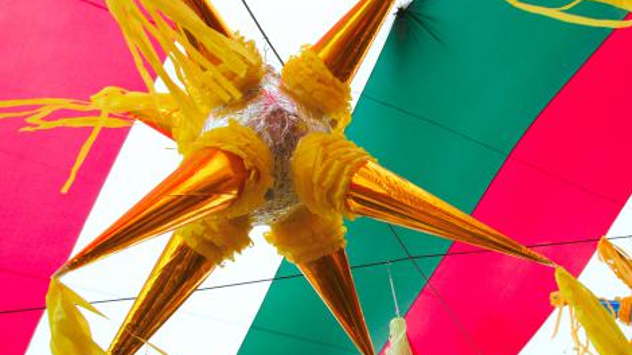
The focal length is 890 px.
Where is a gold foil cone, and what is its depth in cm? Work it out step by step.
Pixel: (422, 213)
Opposite edges: (350, 183), (551, 264)
Span in the image = sqrt((551 - 350)^2 + (264 - 183)^2) = 217 px
True span: about 31.2 cm
Depth = focal length * true span / span in the image = 890 * 31.2 / 217 = 128.0 cm
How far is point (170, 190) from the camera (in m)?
1.145
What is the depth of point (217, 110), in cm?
131.8
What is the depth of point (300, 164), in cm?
124.6
